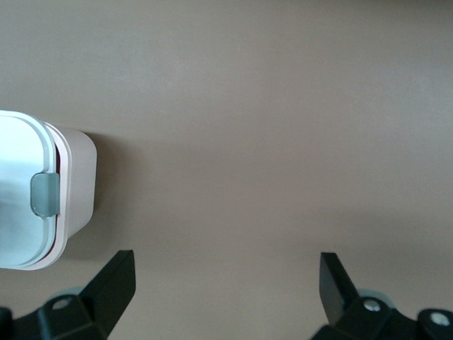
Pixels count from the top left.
### Say the depth of the grey clip. (in mm) Roughly is fine.
460 mm

### Any idea how wide the grey clip is in mm? Roughly is fine.
43 mm

### What would a ruler say the grey clip is, lengthwise in mm? Roughly is fine.
67 mm

